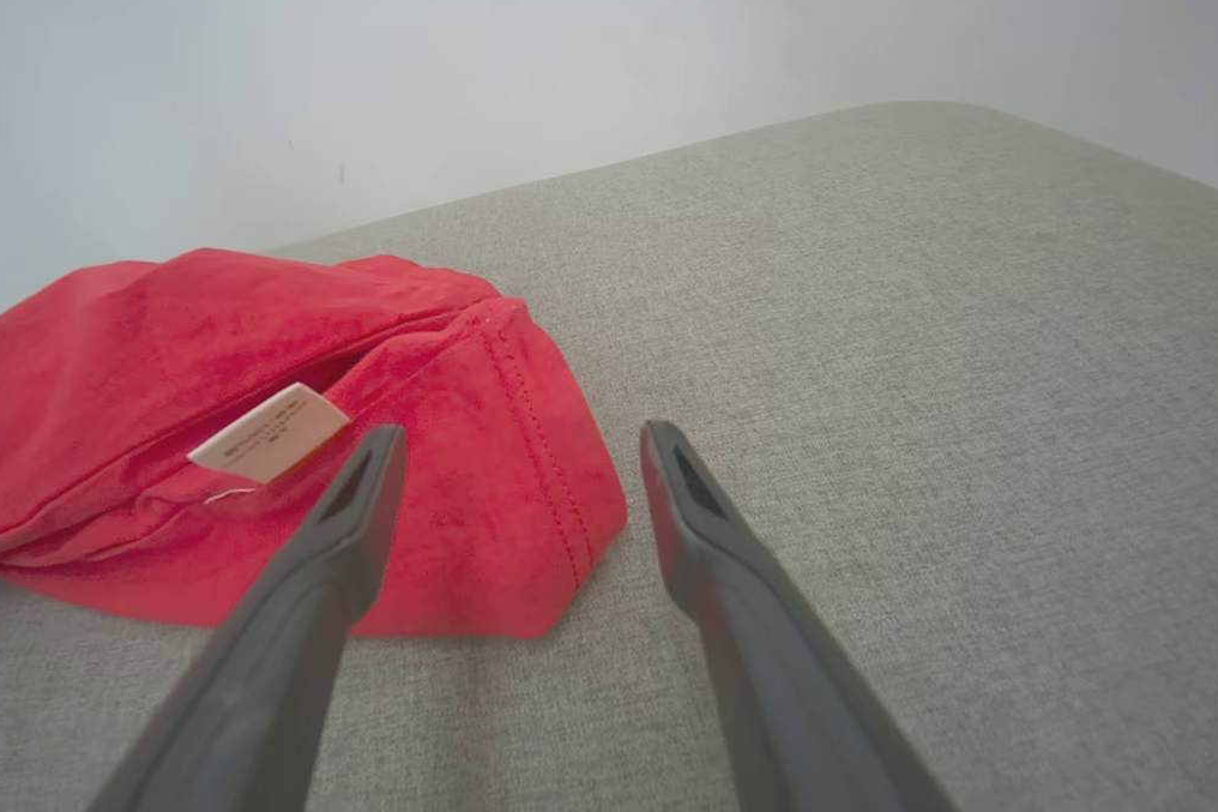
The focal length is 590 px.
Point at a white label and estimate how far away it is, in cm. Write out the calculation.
Position in the image: (267, 434)
Edge pixels: (222, 473), (328, 400)
Span in the image = sqrt((328 - 222)^2 + (473 - 400)^2) = 129 px
True span: about 3.2 cm
Distance from the camera = focal length * true span / span in the image = 590 * 3.2 / 129 = 14.6 cm
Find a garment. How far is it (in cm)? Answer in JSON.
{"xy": [76, 403], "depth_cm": 17.0}
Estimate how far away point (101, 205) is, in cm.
55.2
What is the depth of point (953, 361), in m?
0.187
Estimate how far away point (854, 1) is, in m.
0.511
